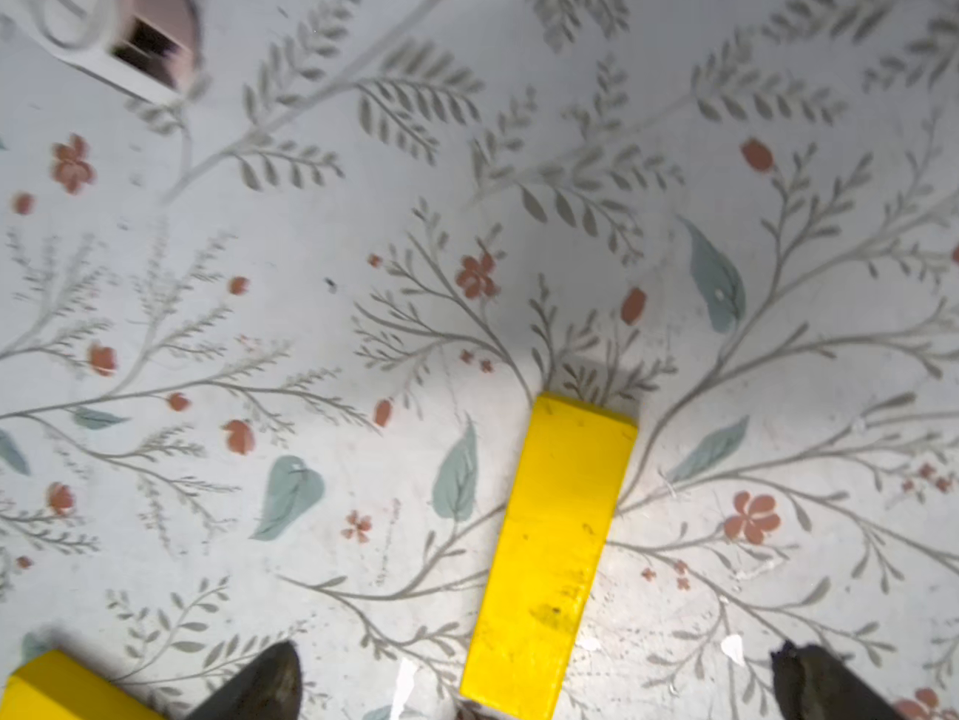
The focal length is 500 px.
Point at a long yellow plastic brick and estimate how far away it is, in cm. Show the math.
Position in the image: (580, 441)
Endpoints: (499, 710), (589, 405)
Span in pixels = sqrt((589 - 499)**2 + (710 - 405)**2) = 318 px
Physical span ~ 9.1 cm
Depth = focal length * physical span / span in pixels = 500 * 9.1 / 318 = 14.3 cm
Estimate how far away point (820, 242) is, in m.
0.136
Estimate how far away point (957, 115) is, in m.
0.129
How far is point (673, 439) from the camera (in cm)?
14.8
